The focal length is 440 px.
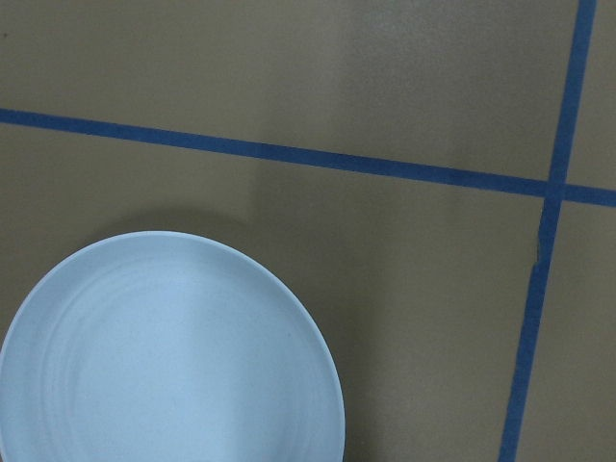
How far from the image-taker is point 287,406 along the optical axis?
0.931ft

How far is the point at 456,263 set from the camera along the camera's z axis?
27.5cm

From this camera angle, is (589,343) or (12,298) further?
(12,298)

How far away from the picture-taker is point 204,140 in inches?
11.56

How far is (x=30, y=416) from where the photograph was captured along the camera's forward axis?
28.6 cm

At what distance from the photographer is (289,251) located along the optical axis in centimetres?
29.0

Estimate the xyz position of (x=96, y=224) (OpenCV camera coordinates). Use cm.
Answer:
(-14.6, -0.3, 30.7)

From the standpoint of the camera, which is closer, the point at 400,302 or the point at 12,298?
the point at 400,302

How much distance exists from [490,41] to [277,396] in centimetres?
25.6

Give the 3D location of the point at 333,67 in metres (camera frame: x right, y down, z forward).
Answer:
(0.015, -0.102, 0.281)

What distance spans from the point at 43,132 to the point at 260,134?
15.3cm

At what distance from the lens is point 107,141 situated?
302 millimetres

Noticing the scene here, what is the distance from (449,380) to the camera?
27.8 centimetres

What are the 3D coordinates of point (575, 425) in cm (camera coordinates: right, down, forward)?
(16.1, 11.9, 26.9)

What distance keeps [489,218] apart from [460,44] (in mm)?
107

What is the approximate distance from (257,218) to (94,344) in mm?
139

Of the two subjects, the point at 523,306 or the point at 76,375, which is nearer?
the point at 523,306

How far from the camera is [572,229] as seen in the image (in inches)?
10.46

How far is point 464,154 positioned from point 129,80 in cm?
22.4

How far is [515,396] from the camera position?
0.273 meters

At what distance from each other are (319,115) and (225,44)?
7.8 cm
